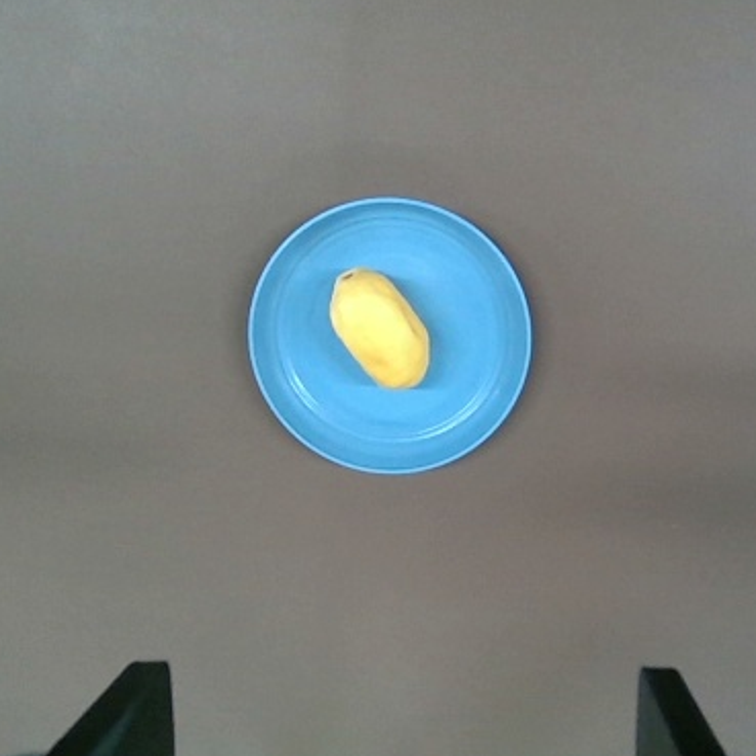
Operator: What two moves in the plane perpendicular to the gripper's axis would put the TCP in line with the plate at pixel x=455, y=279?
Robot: 9 mm right, 95 mm up
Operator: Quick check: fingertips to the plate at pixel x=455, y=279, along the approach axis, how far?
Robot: 408 mm
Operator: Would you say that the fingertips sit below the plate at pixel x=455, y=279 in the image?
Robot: yes
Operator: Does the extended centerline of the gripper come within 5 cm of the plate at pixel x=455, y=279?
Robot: no
